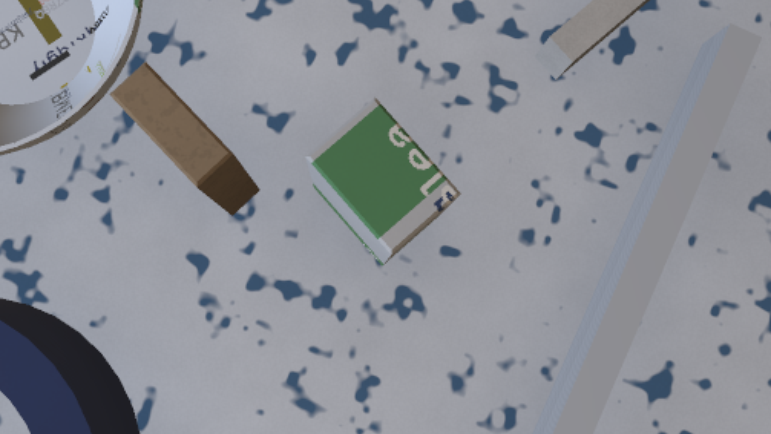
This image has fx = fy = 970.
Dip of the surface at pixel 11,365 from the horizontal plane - 0 degrees
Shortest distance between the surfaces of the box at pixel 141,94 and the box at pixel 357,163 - 16 millimetres
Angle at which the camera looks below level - 84 degrees
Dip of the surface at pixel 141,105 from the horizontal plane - 0 degrees
